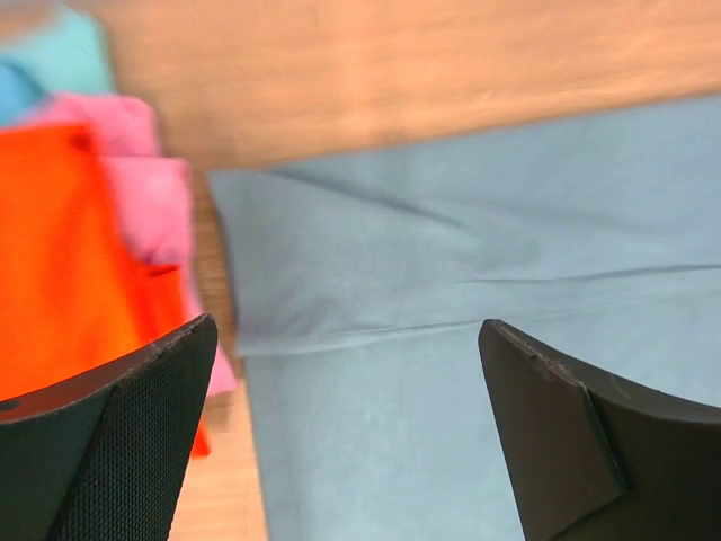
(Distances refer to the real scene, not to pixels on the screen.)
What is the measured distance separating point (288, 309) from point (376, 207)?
0.331 feet

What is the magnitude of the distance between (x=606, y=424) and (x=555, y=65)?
31.9 cm

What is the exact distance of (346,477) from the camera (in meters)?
0.343

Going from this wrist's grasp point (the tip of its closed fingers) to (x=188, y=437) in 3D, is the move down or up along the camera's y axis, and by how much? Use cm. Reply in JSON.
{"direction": "down", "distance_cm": 2.9}

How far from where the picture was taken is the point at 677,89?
32.0 cm

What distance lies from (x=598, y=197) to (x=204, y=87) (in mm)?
305

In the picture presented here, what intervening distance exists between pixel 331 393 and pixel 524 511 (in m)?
0.237

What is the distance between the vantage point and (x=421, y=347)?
0.335 m

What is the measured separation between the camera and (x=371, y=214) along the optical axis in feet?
1.086

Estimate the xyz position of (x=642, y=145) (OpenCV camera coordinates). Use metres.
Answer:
(0.207, -0.094, 0.322)

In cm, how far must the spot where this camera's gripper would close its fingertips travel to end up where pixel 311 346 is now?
19.3

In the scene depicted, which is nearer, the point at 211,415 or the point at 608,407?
the point at 608,407

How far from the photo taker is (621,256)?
1.073 ft

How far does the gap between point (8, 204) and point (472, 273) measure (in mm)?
288

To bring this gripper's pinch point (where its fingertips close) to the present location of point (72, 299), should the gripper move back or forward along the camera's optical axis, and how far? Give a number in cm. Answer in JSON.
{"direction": "forward", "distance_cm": 8.9}

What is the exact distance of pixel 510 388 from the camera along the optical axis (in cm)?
12.3

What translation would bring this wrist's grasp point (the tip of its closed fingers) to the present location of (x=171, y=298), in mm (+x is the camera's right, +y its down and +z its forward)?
(-113, -3, 122)

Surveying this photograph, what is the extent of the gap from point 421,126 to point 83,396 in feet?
0.965

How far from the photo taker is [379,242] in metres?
0.332

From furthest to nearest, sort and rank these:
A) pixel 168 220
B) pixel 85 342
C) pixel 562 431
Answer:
pixel 168 220
pixel 85 342
pixel 562 431

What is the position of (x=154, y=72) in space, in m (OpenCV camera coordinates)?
(-0.156, -0.151, 0.330)

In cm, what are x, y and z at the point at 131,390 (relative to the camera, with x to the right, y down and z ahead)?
(-4.8, 2.5, 9.2)

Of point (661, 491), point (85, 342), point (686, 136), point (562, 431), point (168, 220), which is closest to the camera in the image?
point (661, 491)

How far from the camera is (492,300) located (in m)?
0.331

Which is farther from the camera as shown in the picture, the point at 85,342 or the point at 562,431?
the point at 85,342

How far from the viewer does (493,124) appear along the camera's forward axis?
0.325m
